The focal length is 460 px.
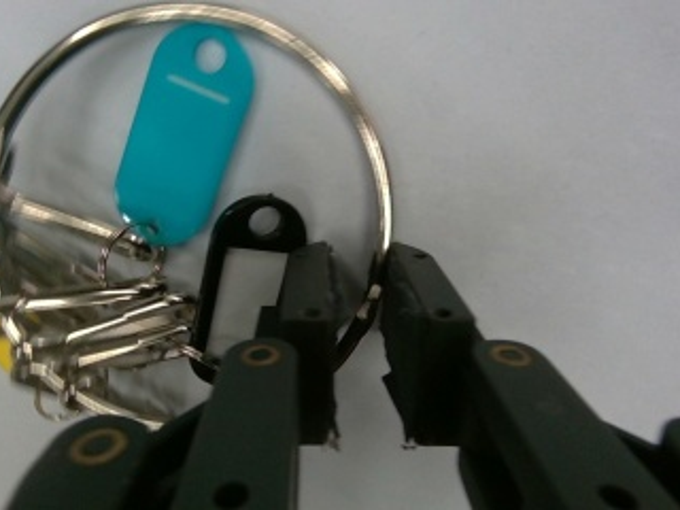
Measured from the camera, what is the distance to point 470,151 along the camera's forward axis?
0.101m

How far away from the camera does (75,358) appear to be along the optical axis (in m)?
0.103

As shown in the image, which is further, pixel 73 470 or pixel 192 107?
pixel 192 107

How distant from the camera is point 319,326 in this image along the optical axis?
6.8 centimetres

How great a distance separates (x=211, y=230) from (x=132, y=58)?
0.040m

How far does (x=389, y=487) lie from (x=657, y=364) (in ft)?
0.249

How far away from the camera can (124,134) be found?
0.333 feet

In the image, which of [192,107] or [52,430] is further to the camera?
[52,430]

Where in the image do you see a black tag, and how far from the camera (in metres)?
(234,277), 0.106 metres

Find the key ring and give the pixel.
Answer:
(192,13)

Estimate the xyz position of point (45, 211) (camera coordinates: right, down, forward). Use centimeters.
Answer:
(-6.7, -1.0, 10.2)

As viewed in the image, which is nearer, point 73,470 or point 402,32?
point 73,470

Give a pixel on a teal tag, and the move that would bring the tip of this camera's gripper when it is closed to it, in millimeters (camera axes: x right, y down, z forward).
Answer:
(181, 132), offset (-36, -32, -19)

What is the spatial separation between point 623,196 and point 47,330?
13.2 centimetres

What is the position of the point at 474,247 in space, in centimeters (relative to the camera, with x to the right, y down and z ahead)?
(3.1, -0.2, 10.8)

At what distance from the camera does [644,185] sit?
103 millimetres

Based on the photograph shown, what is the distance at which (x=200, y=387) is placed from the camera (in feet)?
0.345

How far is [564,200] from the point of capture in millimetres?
104

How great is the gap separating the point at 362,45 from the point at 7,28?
0.250ft

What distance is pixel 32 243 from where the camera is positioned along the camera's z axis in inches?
4.08
